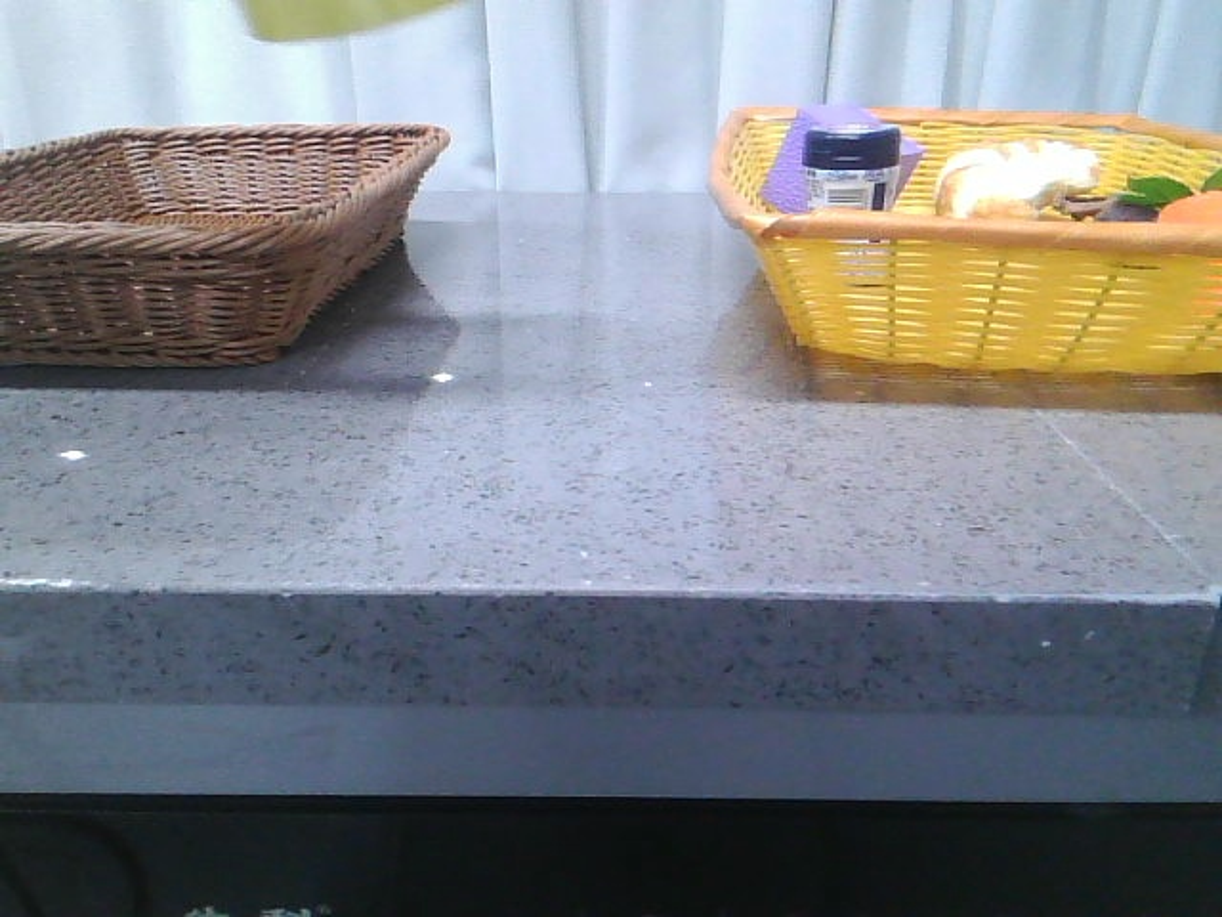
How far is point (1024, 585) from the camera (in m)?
0.252
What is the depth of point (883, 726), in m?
0.291
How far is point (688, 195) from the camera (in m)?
0.849
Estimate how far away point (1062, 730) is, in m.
0.290
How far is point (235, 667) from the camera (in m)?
0.263
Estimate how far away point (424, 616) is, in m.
0.254
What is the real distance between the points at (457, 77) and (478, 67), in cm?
2.0
